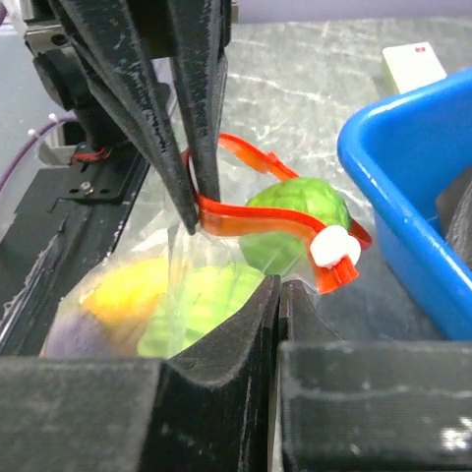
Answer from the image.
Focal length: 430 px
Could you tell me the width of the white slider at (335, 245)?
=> 1.6 centimetres
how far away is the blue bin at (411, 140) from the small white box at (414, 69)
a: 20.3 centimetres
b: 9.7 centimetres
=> a
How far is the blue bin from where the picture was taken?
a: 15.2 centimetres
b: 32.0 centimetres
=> b
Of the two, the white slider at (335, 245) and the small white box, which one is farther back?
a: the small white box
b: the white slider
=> a
